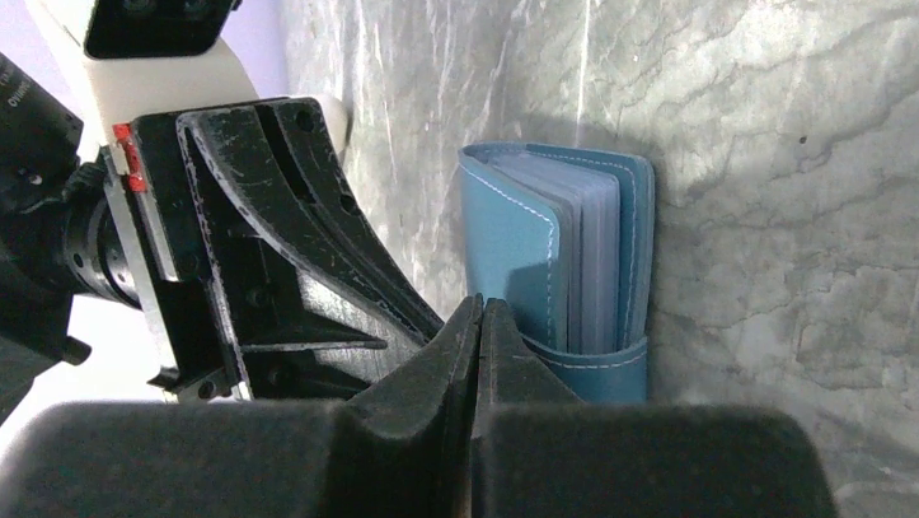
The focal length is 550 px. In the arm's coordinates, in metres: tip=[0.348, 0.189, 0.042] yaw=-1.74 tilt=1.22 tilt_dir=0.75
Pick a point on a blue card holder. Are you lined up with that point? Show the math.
Blue card holder: at (516, 223)
Spot straight below the gripper: (581, 292)
Gap right in the image ≈ 0.005 m (measured in the arm's xy plane; from this camera angle, the point appears left of the landing spot)
Gap up in the image ≈ 0.024 m
Image right, in the arm's axes = (cos(yaw), sin(yaw)) = (cos(-1.74), sin(-1.74)) = (-0.168, -0.986)
Image up, in the arm's axes = (-sin(yaw), cos(yaw)) = (0.986, -0.168)
Move = gap right × image right + gap up × image up = 0.005 × (-0.168, -0.986) + 0.024 × (0.986, -0.168) = (0.023, -0.009) m
Goal = tip + move = (0.348, 0.189) + (0.023, -0.009) = (0.371, 0.180) m
Length of the move = √(0.023² + (-0.009)²) = 0.025 m
Lined up (within 0.02 m)? 0.025 ≥ 0.02, so no
